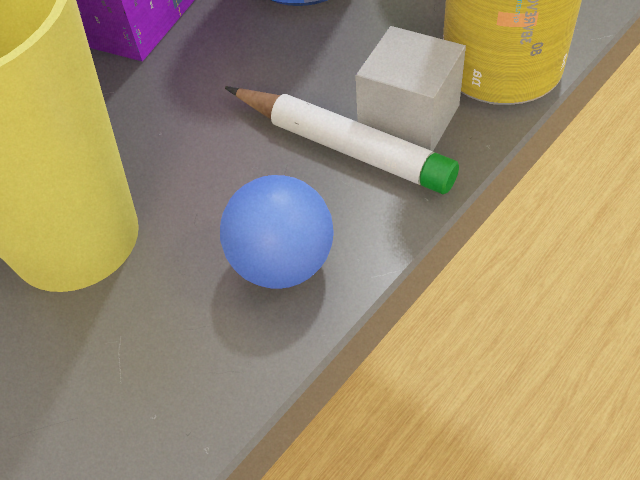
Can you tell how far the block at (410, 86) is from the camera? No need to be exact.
about 27 centimeters
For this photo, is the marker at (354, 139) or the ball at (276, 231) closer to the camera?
the ball
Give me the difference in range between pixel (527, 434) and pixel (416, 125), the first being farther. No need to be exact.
about 60 centimeters
